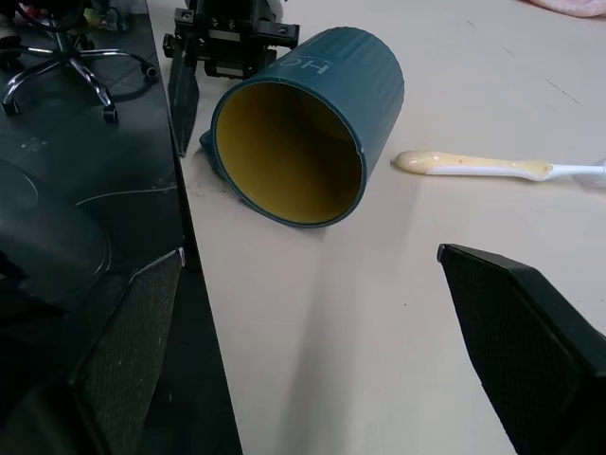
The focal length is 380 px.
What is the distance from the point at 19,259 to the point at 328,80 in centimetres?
31.5

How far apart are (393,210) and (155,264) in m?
0.179

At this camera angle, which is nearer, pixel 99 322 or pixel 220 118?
pixel 99 322

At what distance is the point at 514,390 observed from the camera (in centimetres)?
7.0

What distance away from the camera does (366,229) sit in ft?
0.735

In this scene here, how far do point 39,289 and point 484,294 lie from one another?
402mm

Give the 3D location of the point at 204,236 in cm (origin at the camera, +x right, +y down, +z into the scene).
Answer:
(-5.1, 0.5, 20.3)

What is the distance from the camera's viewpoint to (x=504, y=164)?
25.8 centimetres

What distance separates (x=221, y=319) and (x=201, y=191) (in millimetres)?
84

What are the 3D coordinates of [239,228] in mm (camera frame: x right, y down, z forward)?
(-33, 1, 210)

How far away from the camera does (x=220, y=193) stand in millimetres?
223

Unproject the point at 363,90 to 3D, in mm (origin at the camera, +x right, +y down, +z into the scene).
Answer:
(32, -68, 186)

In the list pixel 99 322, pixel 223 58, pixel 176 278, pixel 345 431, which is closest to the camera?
pixel 99 322

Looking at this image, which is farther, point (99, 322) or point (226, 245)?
point (226, 245)

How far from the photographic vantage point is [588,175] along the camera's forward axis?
266 mm

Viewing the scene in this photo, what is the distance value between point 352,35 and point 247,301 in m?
0.160

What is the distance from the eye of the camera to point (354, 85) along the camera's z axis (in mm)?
182

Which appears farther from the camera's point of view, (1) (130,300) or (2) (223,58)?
(2) (223,58)

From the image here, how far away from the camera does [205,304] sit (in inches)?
7.41

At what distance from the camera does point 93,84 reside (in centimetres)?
125.6

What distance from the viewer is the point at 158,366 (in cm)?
8.3

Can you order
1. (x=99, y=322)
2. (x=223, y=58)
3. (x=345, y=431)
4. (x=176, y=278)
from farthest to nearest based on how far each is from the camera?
(x=223, y=58), (x=345, y=431), (x=176, y=278), (x=99, y=322)
